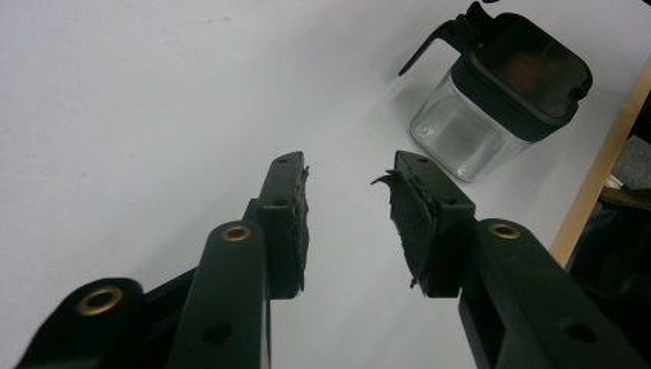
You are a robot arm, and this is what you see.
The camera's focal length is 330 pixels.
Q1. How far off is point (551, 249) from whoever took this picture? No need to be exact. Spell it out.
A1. twenty-six centimetres

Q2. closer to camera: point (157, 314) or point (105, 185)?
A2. point (157, 314)

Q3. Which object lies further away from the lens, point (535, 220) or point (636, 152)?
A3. point (636, 152)

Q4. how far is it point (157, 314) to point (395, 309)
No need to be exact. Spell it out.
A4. eighteen centimetres

